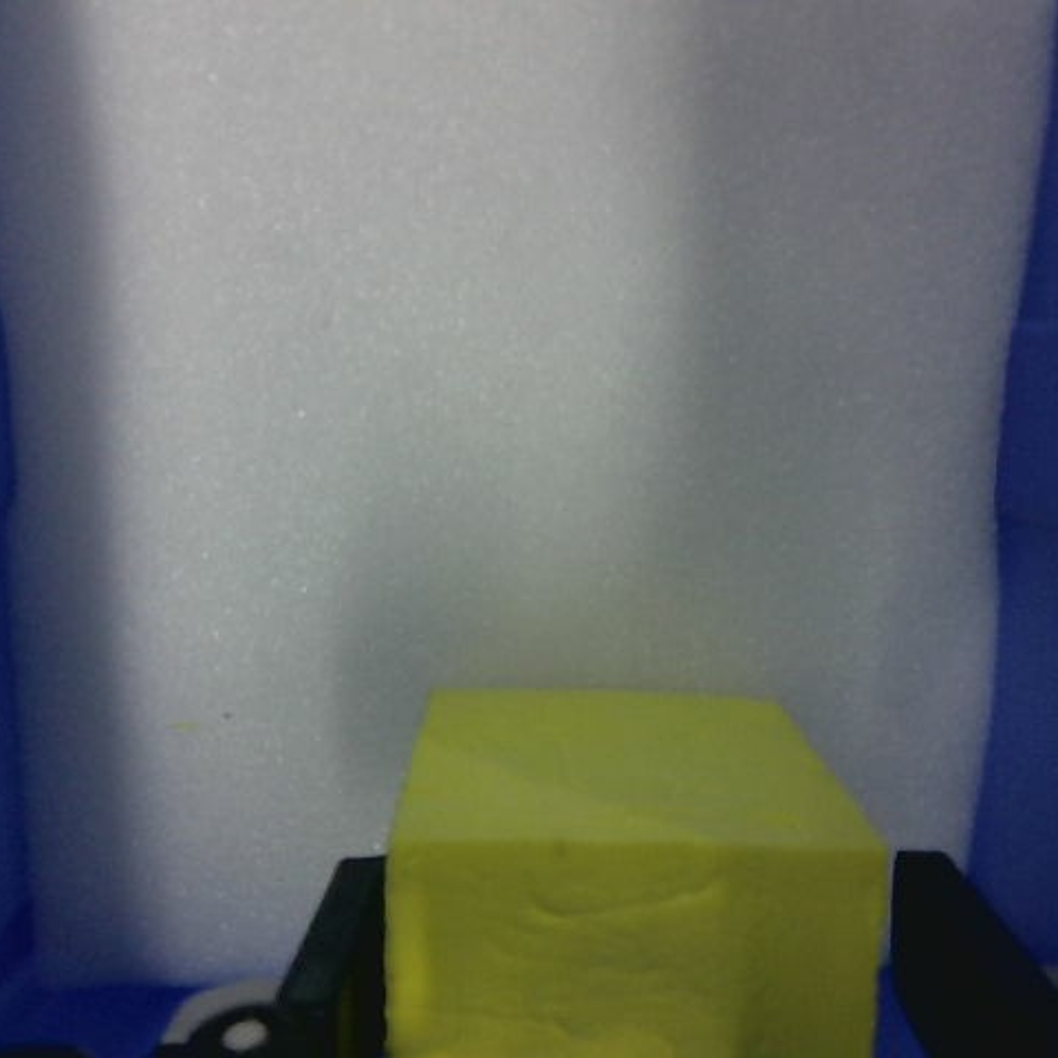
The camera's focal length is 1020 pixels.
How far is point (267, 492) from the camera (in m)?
0.172
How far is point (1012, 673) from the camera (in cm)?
17.6
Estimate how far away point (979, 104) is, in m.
0.165
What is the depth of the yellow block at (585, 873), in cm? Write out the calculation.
Real span ≈ 6.1 cm
Edges: (386, 873), (889, 873)
Apparent span = 889 − 386 = 503 px
Depth = focal length × real span / apparent span = 1020 × 6.1 / 503 = 12.4 cm
